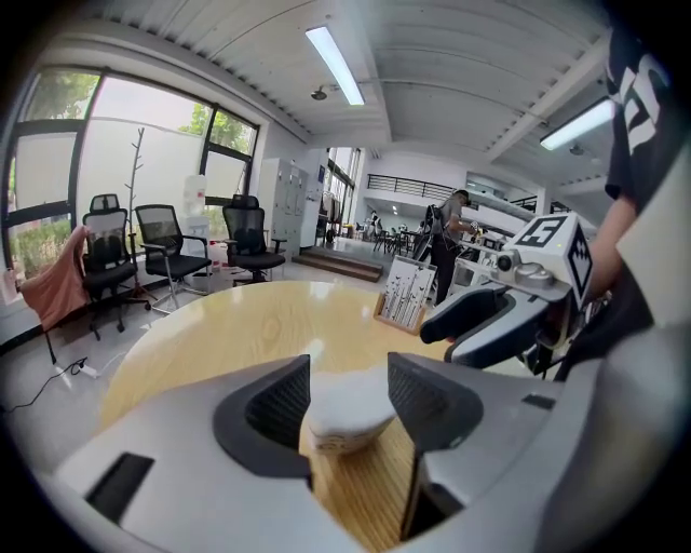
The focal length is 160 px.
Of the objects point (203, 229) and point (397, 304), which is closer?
point (397, 304)

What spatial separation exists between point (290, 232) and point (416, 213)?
11.922ft

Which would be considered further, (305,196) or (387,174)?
(387,174)

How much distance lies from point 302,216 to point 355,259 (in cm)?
148.6

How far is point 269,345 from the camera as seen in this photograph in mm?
230

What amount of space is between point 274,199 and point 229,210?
107.7 cm

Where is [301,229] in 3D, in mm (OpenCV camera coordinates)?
(-1044, -1017, 3447)

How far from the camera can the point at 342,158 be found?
14.678 feet

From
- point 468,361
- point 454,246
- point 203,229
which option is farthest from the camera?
point 454,246

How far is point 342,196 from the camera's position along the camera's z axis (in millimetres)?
4744

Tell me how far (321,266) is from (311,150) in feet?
9.974

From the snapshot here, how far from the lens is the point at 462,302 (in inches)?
6.23

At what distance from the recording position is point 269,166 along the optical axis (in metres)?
2.324

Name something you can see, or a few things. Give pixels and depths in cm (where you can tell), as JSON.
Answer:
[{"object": "box", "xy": [406, 294], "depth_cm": 33.0}, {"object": "cotton swab container", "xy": [349, 408]}]

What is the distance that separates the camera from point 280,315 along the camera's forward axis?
308 mm

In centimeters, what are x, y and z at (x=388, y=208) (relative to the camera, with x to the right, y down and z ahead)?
(120.2, -205.2, 473.8)

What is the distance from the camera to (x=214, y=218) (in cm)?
221.6

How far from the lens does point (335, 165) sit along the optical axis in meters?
4.397
